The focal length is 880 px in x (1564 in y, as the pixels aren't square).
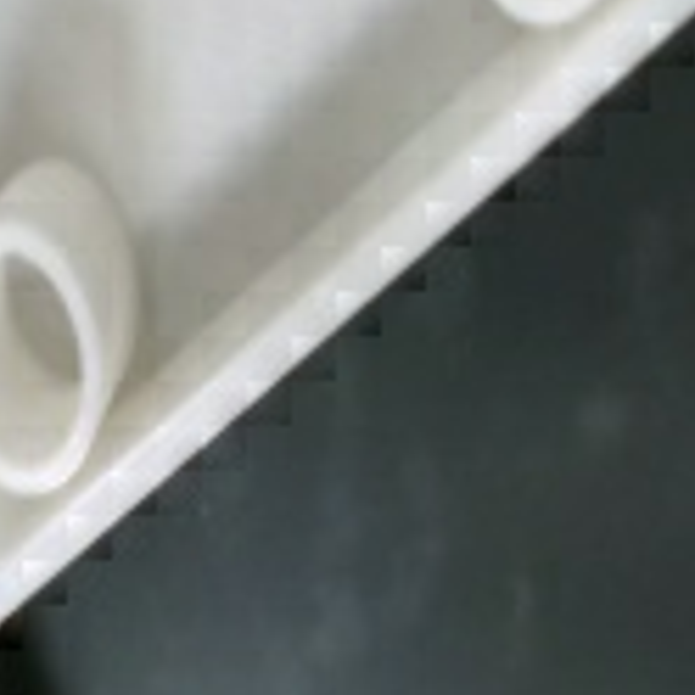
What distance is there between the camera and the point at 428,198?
0.16m

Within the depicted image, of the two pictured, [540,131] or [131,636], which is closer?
[540,131]

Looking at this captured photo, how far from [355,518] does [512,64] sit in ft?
0.23

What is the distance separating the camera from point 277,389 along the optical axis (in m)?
0.20

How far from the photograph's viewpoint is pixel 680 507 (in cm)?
20.1

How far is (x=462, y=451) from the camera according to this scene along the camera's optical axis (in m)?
0.20

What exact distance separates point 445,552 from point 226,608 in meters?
0.05

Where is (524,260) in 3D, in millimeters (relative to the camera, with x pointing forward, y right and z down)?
(192, 39, -11)

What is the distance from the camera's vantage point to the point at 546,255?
191 mm

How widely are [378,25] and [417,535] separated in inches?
2.68

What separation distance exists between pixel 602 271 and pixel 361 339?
54mm

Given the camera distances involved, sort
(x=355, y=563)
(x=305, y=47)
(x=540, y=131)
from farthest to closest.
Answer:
(x=355, y=563) > (x=305, y=47) > (x=540, y=131)

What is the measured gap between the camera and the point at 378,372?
7.84 inches

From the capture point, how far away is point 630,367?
19.5cm

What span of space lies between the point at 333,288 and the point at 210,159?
0.04 metres

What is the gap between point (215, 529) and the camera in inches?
8.31

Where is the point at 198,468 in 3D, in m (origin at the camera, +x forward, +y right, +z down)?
(0.208, -0.035, 0.016)

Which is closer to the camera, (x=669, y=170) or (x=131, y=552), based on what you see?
(x=669, y=170)

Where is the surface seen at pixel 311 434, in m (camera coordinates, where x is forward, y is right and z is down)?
(0.204, -0.008, 0.011)

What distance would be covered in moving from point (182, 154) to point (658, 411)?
110 millimetres

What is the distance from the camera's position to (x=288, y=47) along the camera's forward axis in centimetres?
18.5

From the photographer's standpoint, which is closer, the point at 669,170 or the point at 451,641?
the point at 669,170

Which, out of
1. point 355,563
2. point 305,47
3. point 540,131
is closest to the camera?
point 540,131
